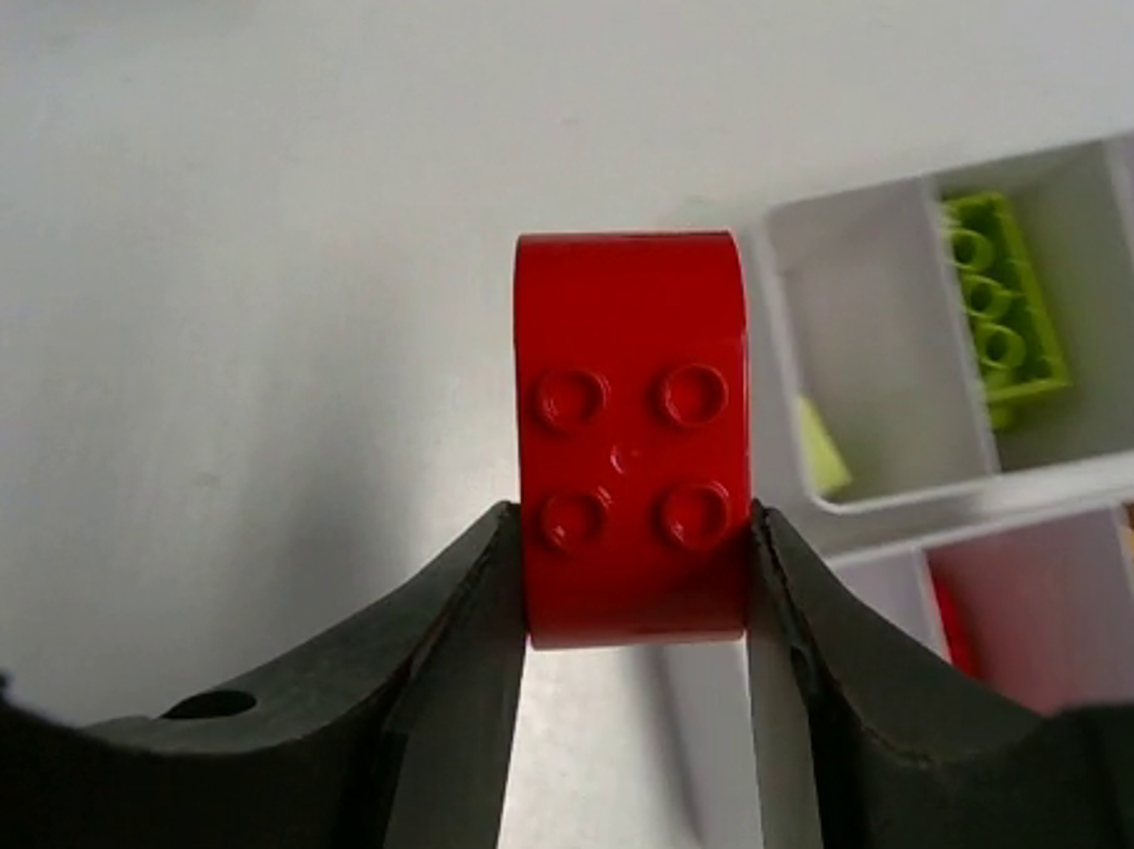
length of the red lego seen at (627, 319) (cm)	6
the red lego seen at (627, 319) z-depth (cm)	13
the red lego seen at (627, 319)_width (cm)	3
